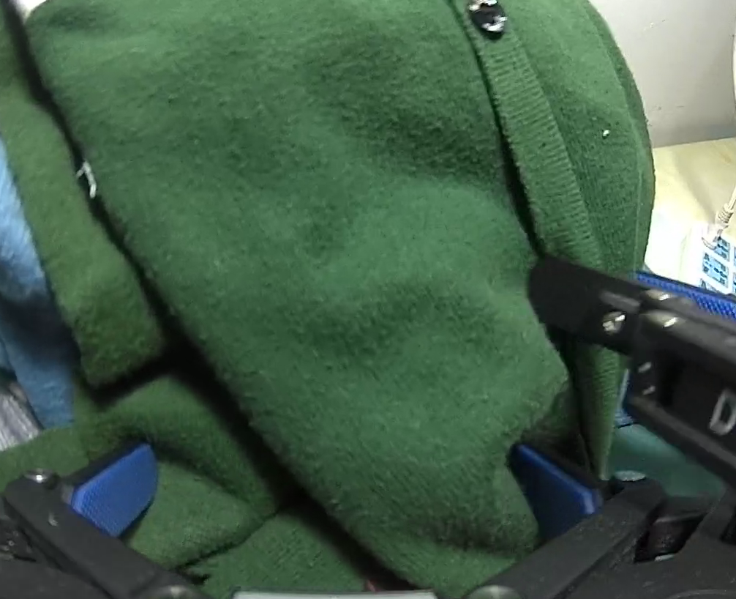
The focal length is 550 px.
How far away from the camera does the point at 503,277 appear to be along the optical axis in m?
0.12

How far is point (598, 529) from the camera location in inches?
3.09

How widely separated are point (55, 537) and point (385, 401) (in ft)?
0.21

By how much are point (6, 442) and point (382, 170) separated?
16.0 centimetres

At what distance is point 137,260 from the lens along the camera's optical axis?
0.352ft

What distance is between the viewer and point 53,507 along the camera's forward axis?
0.253 ft

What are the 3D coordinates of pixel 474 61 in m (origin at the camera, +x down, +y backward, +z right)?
(-0.057, -0.123, 0.026)

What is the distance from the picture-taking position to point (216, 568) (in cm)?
11.9

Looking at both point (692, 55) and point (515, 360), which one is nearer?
point (515, 360)

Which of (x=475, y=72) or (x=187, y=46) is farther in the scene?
(x=475, y=72)

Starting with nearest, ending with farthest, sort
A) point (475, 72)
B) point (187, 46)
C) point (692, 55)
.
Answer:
point (187, 46) → point (475, 72) → point (692, 55)

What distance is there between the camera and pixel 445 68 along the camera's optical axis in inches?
4.72

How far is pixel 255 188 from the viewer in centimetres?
10.8

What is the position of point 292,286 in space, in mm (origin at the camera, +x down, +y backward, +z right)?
(-2, -106, -15)

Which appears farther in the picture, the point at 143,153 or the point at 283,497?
the point at 283,497

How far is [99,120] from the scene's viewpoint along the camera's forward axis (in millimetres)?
101

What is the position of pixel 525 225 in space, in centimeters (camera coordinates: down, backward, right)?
(-1.8, -13.2, 3.9)

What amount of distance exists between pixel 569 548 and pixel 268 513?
0.07m

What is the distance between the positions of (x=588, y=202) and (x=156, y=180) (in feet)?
0.35

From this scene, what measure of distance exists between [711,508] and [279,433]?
0.280ft

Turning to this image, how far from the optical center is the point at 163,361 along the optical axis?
12.0cm

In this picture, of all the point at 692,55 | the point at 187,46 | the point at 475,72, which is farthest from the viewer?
the point at 692,55
